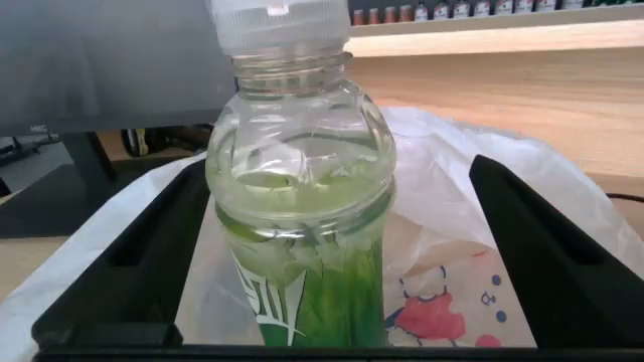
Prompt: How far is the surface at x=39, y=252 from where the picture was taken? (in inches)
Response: 14.7 inches

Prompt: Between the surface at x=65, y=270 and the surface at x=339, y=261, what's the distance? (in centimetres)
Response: 9.9 centimetres

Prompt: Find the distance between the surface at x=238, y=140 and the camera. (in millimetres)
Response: 104 millimetres

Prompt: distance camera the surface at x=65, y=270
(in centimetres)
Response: 12.0 centimetres

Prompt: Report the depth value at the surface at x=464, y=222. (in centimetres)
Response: 22.1 centimetres

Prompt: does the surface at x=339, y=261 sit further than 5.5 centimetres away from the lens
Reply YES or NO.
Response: YES

